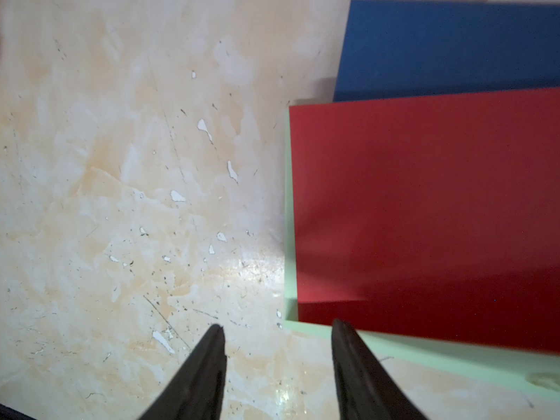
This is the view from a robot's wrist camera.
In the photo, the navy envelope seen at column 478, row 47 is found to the right of the gripper.
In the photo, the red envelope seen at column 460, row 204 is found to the right of the gripper.
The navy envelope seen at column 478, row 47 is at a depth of 0.079 m.
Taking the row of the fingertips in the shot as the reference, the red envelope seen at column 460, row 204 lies above it.
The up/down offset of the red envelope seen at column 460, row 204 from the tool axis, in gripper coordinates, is 0.049 m up.
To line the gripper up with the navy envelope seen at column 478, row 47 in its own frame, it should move 0.067 m right and 0.096 m up.
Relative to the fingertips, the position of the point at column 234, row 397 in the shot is lower.
